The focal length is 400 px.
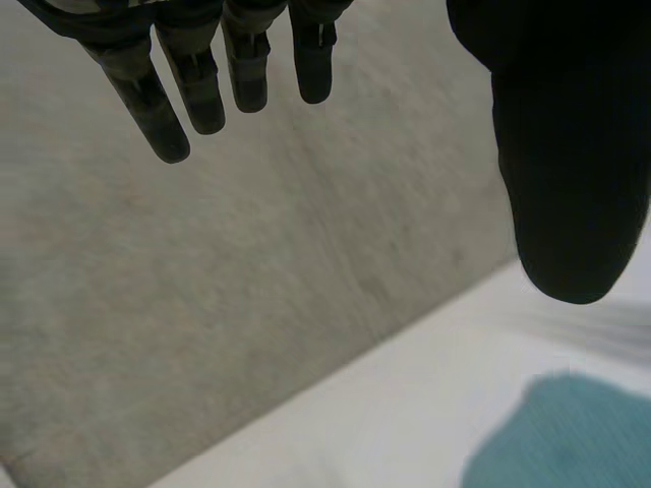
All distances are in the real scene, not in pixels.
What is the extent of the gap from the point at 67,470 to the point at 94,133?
49.5 centimetres

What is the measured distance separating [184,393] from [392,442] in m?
0.331

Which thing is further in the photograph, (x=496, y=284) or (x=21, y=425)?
(x=496, y=284)

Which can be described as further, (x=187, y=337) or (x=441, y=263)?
(x=441, y=263)

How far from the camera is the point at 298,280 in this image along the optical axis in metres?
0.677

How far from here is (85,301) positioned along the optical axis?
58.0 cm

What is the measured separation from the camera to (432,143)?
749 millimetres

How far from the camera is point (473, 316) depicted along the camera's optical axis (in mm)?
688

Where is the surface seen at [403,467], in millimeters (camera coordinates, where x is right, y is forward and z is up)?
(90, 464, -258)

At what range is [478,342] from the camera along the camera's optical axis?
2.034 feet

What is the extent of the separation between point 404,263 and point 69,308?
54.4cm

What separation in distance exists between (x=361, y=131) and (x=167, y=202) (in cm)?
34.8

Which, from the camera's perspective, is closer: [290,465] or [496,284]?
[290,465]

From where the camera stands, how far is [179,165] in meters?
0.614

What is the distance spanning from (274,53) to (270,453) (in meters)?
0.621

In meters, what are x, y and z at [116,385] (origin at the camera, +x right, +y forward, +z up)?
(-0.316, 0.596, -0.209)

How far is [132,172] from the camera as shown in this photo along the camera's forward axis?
0.594m

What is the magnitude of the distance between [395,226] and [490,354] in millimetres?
270

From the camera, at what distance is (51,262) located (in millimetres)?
565

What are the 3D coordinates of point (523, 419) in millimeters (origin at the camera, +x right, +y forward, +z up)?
(231, 465, -202)

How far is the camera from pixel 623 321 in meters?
0.551
